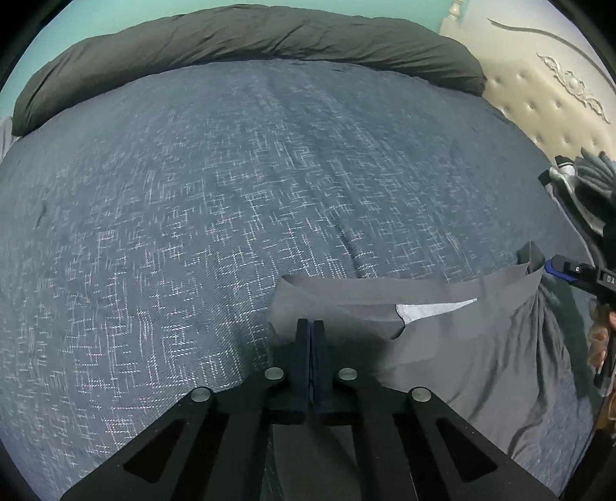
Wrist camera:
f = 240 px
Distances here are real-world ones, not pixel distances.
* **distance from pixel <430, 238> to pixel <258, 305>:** 6.4 inches
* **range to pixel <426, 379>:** 5.2 inches
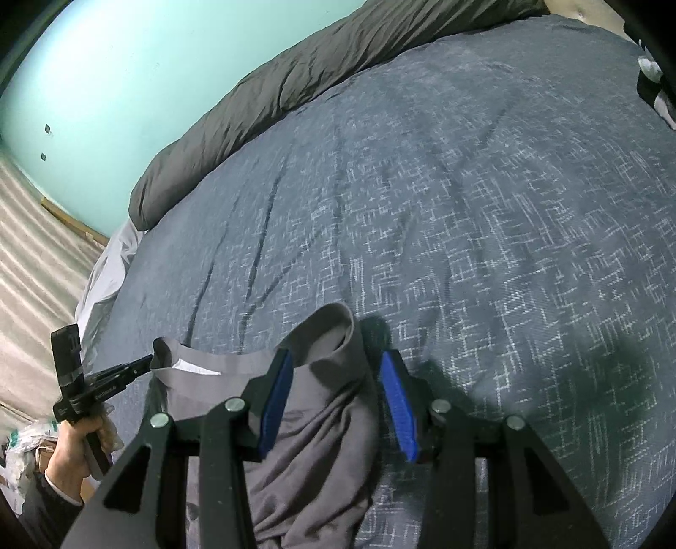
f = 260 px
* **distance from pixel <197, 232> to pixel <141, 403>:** 13.9 inches
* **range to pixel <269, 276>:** 9.8 inches
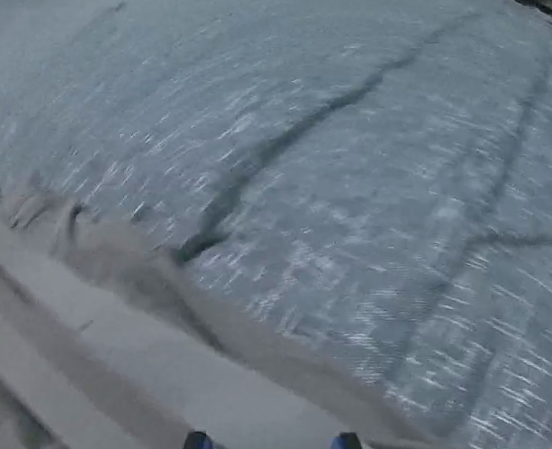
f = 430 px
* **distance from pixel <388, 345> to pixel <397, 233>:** 2.2 inches
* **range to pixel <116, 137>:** 9.5 inches
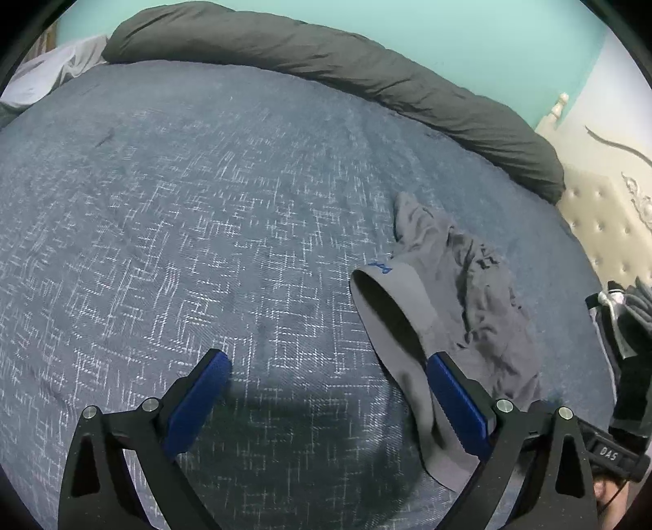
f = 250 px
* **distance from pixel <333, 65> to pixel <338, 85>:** 2.4 inches
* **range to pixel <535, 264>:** 13.8 inches
